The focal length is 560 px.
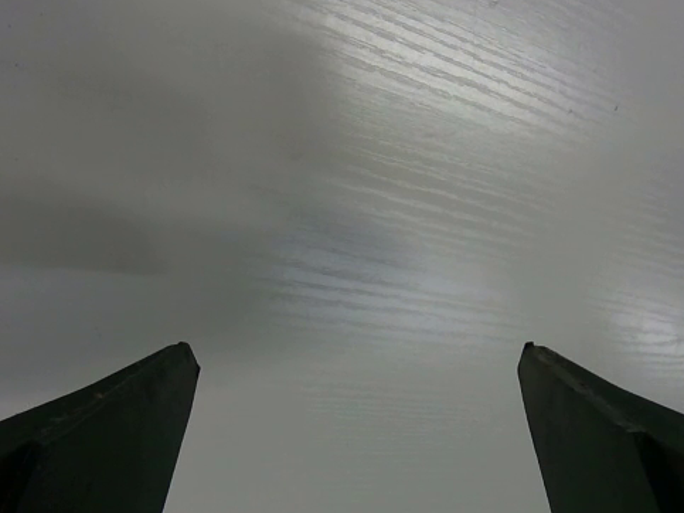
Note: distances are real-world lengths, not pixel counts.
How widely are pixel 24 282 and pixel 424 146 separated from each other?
0.124 m

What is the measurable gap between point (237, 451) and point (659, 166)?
188 mm

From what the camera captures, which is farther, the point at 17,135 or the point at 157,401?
the point at 17,135

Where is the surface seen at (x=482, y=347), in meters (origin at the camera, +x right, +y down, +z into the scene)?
(0.055, 0.036, 0.213)

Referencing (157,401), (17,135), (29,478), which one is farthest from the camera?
(17,135)

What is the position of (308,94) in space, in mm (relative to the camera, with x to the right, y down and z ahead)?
(-9, -45, 159)

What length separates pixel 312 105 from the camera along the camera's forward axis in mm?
160

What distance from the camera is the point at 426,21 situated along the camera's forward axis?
157mm

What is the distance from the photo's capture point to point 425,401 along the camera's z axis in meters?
0.218

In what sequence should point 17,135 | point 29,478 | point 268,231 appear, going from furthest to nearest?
point 268,231 > point 17,135 > point 29,478

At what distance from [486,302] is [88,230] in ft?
0.441

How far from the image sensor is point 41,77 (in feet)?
0.470

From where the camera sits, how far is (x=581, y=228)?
0.199 meters

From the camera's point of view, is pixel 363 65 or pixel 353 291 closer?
pixel 363 65

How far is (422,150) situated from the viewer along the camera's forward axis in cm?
17.3

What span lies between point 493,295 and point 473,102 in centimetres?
7.2

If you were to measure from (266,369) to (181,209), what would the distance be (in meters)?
0.064

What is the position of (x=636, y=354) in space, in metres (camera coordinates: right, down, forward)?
(0.131, 0.044, 0.236)

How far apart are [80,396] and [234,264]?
0.074 m

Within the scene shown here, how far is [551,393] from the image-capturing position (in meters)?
0.117

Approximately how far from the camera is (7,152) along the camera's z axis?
0.149 m

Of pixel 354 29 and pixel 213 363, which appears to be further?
pixel 213 363

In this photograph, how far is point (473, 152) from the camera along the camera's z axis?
17.7cm
